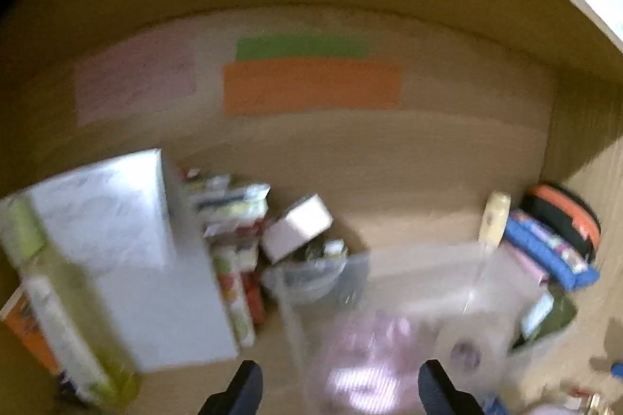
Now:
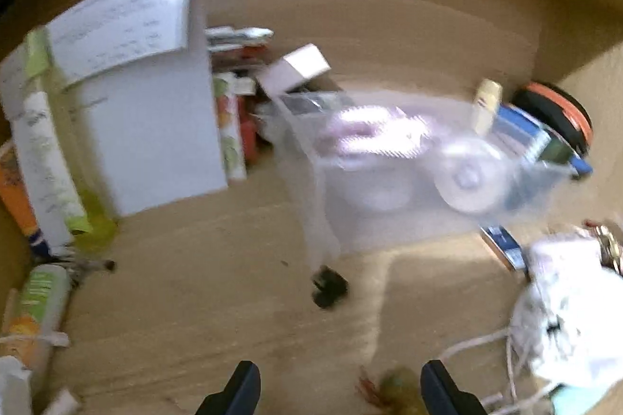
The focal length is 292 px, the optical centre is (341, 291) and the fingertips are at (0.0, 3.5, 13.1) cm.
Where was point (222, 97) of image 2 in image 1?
[224, 275]
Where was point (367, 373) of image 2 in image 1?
out of view
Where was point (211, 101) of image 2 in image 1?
[213, 283]
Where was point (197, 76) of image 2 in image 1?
[196, 267]
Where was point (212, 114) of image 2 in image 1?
[215, 295]
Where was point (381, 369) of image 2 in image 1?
out of view
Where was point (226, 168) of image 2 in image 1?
[236, 339]
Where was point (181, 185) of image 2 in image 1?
[194, 350]
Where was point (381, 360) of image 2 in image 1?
out of view
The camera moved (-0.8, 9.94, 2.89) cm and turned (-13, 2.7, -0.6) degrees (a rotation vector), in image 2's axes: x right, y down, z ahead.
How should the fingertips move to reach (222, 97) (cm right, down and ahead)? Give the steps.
Match in image 1: (224, 275)
Lens distortion: too large to triangulate
Estimated depth ≈ 20.2 cm
Right of the camera ≈ -10.5 cm
Down from the camera ≈ -17.2 cm
From the fingertips = (right, down, depth) - fingertips = (-10.5, -17.2, 20.2) - (0.0, 3.5, 13.1) = (-10.5, -20.7, 7.1) cm
Would closing now pinch that exact spot? no
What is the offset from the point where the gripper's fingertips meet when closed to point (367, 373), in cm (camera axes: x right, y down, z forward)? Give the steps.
Match in image 1: out of view, so can't triangulate
Estimated depth ≈ 14.8 cm
Right of the camera ≈ 1.4 cm
Down from the camera ≈ 4.3 cm
From the fingertips = (right, down, depth) - fingertips = (1.4, 4.3, 14.8) - (0.0, 3.5, 13.1) = (1.4, 0.8, 1.7) cm
Would closing now pinch that exact spot? maybe
